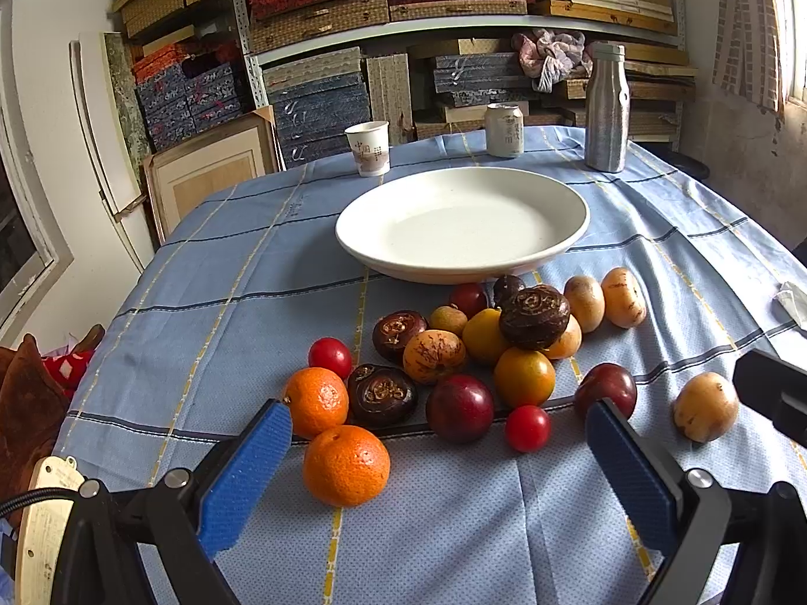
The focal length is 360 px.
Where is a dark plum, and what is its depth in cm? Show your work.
Position in the image: (459, 407)
Edge pixels: (442, 439), (479, 380)
Size in pixels = √((479 - 442)² + (439 - 380)²) = 70 px
Real size ≈ 4.0 cm
Depth = focal length × real size / size in pixels = 360 × 4.0 / 70 = 20.6 cm
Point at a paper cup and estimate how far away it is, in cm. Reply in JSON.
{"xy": [368, 147], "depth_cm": 53.5}
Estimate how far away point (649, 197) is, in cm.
43.1
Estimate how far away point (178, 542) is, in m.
0.043
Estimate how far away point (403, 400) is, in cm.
21.4
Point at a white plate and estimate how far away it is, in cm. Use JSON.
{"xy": [462, 222], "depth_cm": 39.2}
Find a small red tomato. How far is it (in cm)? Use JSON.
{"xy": [527, 428], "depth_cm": 18.4}
